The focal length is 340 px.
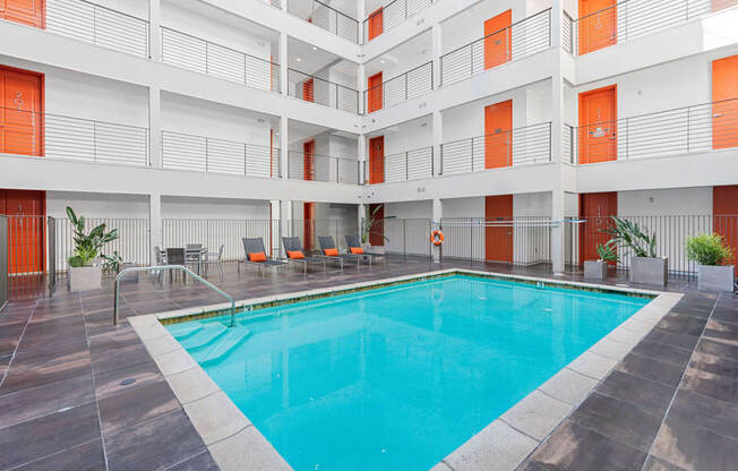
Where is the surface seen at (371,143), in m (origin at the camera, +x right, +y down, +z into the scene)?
(0.13, -4.09, 15.30)

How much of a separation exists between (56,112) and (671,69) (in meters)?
15.6

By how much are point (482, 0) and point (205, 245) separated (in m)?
11.5

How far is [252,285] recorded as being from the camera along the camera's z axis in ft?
23.8

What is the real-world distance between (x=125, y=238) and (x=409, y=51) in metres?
11.7

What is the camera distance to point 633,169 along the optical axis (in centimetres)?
802

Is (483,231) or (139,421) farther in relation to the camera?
(483,231)

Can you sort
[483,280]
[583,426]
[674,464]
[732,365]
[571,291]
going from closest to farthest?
1. [674,464]
2. [583,426]
3. [732,365]
4. [571,291]
5. [483,280]

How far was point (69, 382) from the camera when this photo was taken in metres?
2.85

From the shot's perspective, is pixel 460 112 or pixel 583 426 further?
pixel 460 112

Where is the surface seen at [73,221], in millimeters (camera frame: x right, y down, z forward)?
(-5800, -277, 6758)

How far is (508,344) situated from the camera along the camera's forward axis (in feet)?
14.5

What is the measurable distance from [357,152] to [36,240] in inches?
437

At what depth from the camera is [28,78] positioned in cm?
873

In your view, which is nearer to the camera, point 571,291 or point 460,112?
point 571,291

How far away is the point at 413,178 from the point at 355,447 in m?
10.6

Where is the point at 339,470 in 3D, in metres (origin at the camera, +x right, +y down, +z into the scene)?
(-0.20, 1.53, 2.24)

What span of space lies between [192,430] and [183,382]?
820mm

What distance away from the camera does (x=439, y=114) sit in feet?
36.7

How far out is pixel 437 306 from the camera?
20.8 ft

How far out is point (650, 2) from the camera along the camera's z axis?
859 cm

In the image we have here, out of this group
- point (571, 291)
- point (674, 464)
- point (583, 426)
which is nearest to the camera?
point (674, 464)

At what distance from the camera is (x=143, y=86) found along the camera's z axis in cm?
909
